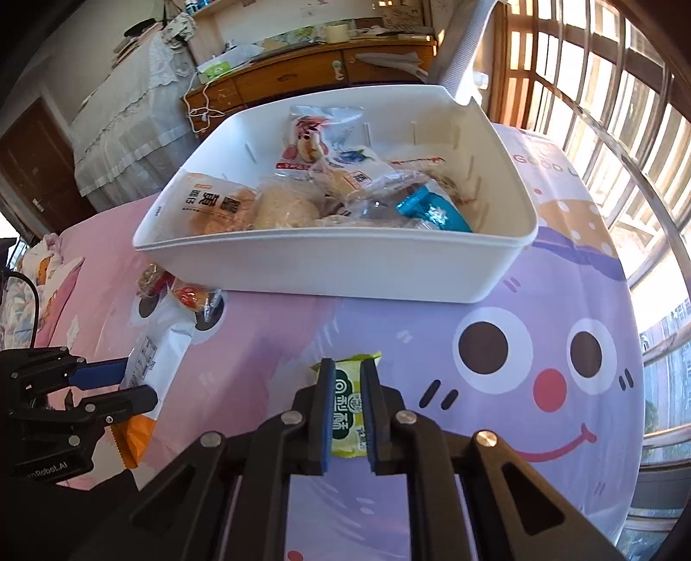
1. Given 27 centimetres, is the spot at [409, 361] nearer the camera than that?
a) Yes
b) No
a)
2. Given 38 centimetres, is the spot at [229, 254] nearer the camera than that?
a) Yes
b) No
a)
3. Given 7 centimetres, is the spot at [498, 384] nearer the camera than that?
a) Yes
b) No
b)
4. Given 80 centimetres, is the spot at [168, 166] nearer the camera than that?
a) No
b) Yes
a)
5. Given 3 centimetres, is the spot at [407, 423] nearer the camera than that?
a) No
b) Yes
a)
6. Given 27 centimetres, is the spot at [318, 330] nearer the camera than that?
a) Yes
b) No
a)
